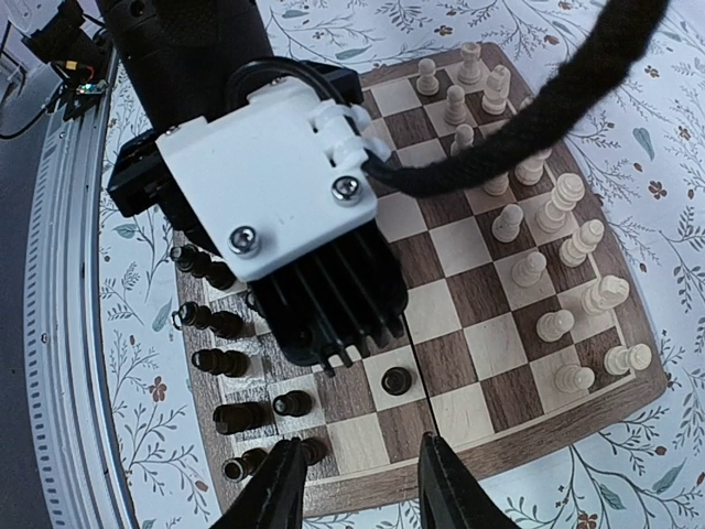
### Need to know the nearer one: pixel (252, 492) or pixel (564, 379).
pixel (252, 492)

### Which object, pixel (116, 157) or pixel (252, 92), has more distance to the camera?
pixel (116, 157)

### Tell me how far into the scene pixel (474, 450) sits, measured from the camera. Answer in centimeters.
~17.7 cm

